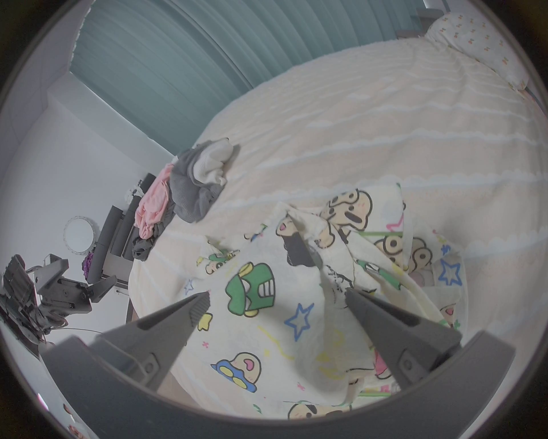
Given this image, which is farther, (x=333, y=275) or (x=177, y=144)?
(x=177, y=144)

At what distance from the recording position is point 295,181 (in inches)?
8.29

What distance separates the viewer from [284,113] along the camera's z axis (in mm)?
348

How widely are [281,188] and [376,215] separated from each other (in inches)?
5.77

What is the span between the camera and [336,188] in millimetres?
169

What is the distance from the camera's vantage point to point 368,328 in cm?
6.1

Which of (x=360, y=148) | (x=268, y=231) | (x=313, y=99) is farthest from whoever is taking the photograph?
(x=313, y=99)

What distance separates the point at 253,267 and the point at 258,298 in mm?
27

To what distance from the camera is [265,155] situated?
0.289 m

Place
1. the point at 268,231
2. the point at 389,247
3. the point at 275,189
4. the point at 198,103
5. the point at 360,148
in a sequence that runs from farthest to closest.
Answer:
the point at 198,103
the point at 275,189
the point at 360,148
the point at 268,231
the point at 389,247

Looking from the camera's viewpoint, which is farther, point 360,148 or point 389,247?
point 360,148

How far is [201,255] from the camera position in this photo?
0.648 feet

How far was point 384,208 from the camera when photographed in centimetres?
9.3

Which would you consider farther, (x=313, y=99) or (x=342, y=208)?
(x=313, y=99)

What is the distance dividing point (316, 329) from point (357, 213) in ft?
0.283

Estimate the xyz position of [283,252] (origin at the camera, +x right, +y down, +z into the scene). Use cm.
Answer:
(0.8, 2.6, 11.7)

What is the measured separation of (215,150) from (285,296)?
0.347 m

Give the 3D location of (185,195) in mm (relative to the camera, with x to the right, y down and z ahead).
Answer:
(-203, -56, 310)

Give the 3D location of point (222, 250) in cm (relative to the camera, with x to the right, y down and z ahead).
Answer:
(-7.7, 4.6, 21.2)

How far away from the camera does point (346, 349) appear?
0.077 m

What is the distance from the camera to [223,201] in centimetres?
29.9

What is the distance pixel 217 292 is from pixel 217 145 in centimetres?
33.8
